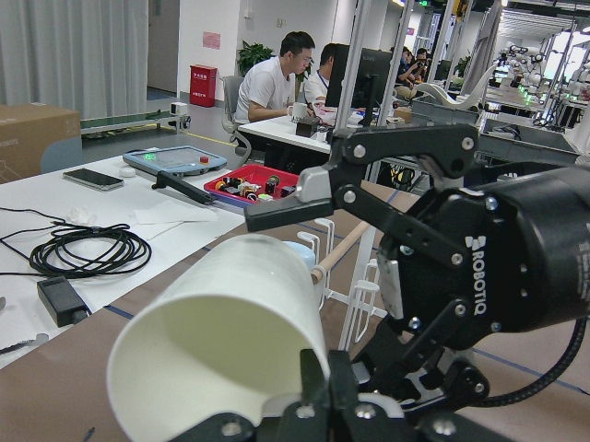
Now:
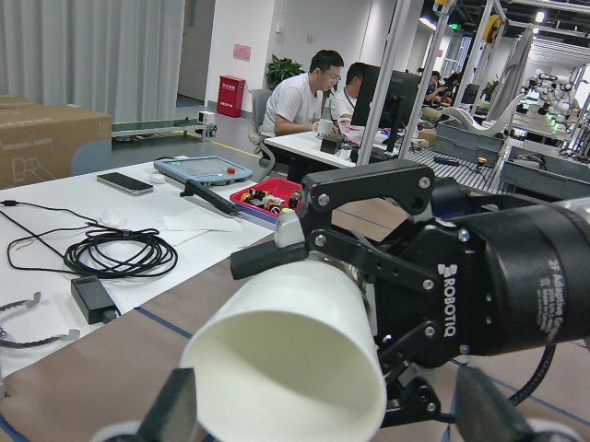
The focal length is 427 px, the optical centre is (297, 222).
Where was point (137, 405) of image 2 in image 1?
[109, 407]
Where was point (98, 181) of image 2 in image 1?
[64, 179]
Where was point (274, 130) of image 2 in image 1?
[247, 116]
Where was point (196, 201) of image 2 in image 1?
[169, 192]
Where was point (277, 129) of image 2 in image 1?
[250, 115]
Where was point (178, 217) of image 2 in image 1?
[150, 210]
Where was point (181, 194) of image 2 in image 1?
[152, 187]
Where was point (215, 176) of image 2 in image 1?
[187, 166]
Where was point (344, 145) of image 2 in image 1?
[319, 128]
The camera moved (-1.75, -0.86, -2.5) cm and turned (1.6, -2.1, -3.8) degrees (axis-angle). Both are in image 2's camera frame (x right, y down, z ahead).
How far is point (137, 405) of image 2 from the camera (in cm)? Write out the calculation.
In image 1: (109, 407)
Lens distortion: small
With the camera's turn undone = (109, 407) rotated by (-1.6, 2.1, 3.8) degrees = (113, 406)
Parallax in x = 113 - 137 = -24 px
Pixels from centre = 113 - 297 = -184 px
Depth = (focal length · move right - pixels from centre · move ahead) / parallax = (427 · (-1.75) - (-184) · (-2.5)) / (-24) = (-747.25 - 460) / (-24) = -1207.25 / (-24) = 50.3 cm
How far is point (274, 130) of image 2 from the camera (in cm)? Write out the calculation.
In image 1: (247, 116)
Lens distortion: small
With the camera's turn undone = (247, 116) rotated by (-1.6, 2.1, 3.8) degrees = (270, 126)
Parallax in x = 270 - 274 = -4 px, too small to triangulate
Estimated depth ≈ 271.4 cm
